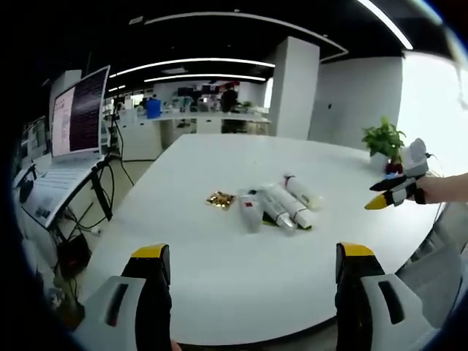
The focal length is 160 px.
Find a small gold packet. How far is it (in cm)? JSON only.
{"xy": [220, 200], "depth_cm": 39.3}
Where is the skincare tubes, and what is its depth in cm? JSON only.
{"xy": [278, 205], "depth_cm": 34.8}
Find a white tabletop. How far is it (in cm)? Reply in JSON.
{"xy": [220, 270], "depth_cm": 22.1}
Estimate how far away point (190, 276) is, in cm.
20.2
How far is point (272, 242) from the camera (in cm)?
28.8
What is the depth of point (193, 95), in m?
4.23
